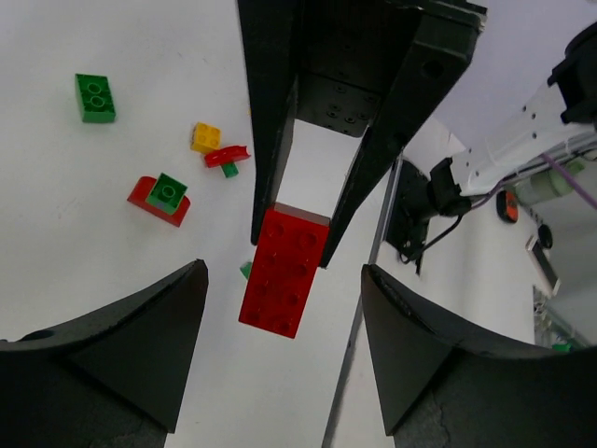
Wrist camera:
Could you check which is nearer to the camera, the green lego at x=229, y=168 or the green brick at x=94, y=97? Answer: The green brick is the nearer one.
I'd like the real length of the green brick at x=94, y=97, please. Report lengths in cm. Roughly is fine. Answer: 5 cm, roughly.
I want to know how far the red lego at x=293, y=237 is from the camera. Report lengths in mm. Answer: 175 mm from the camera.
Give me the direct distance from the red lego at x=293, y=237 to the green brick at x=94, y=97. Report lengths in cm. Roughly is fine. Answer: The distance is about 34 cm.
